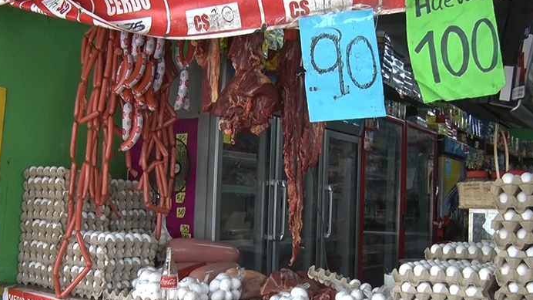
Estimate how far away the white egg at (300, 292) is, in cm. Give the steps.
Edges: (290, 292), (307, 293)
Actual size ≈ 8.8 cm
Size in pixels = √((307 - 290)² + (293 - 292)²) = 17 px
Focal length ≈ 570 px
Depth = focal length × actual size / size in pixels = 570 × 8.8 / 17 = 295.1 cm
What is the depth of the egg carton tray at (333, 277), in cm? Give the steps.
Edges: (307, 271), (358, 288)
Actual size ≈ 29.5 cm
Size in pixels = √((358 - 307)² + (288 - 271)²) = 54 px
Depth = focal length × actual size / size in pixels = 570 × 29.5 / 54 = 311.4 cm
